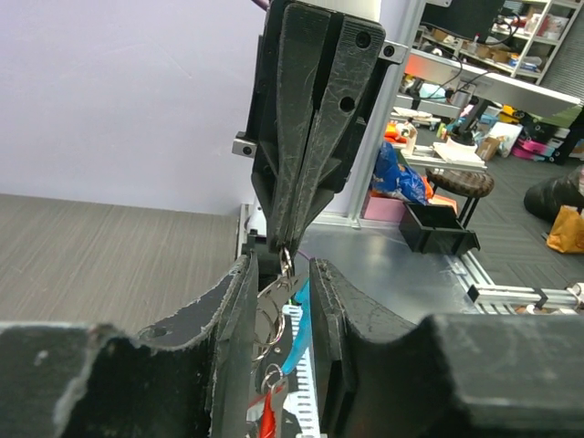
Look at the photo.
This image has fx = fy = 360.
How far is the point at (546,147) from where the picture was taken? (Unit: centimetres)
435.4 centimeters
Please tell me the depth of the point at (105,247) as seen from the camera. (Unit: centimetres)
72.1 centimeters
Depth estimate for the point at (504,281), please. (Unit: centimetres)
224.2 centimeters
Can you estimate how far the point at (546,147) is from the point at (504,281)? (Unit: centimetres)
304.8 centimeters
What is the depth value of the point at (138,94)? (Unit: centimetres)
74.9 centimeters
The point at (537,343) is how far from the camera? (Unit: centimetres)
3.3 centimeters
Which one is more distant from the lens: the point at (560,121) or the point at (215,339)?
the point at (560,121)
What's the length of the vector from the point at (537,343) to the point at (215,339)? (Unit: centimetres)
5.1 centimeters
